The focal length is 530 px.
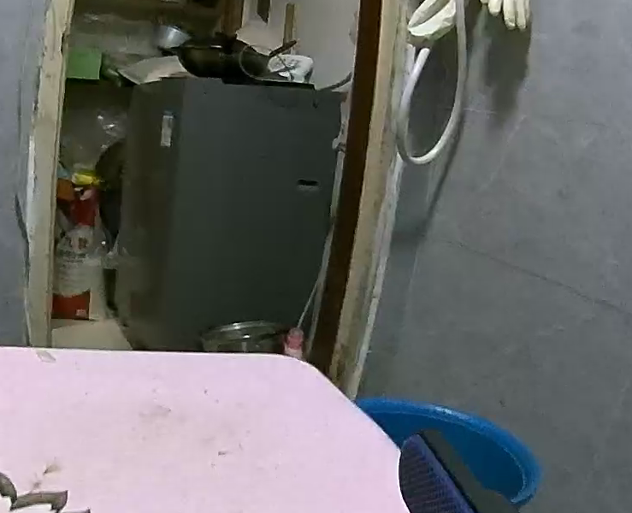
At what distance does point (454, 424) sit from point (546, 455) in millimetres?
354

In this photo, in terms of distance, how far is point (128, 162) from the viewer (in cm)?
162.1

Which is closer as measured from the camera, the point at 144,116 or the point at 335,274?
the point at 335,274

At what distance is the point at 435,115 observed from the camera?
1133mm

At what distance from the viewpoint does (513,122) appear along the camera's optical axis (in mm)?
982

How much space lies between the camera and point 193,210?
4.340 ft

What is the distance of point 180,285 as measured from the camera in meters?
1.354

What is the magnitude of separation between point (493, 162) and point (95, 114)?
4.971ft

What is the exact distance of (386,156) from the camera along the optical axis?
1.143 meters

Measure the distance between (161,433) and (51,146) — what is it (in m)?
0.611

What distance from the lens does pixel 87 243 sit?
170.1cm

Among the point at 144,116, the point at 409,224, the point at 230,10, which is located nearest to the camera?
the point at 409,224

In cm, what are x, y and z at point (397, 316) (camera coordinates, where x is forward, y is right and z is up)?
(125.1, 19.8, -14.1)

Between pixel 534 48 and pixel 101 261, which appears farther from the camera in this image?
pixel 101 261

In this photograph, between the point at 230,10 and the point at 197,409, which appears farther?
the point at 230,10

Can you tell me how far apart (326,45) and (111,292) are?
115.5cm

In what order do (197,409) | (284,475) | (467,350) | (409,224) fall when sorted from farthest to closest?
(409,224)
(467,350)
(197,409)
(284,475)

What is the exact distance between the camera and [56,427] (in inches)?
13.81

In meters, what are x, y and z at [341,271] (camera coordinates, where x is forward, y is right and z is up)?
(1.251, 0.062, -0.035)

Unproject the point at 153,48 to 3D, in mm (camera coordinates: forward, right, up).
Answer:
(1947, -621, 860)

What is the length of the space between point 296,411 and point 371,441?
0.076 m

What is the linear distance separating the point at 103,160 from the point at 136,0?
728mm

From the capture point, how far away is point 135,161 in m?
1.559
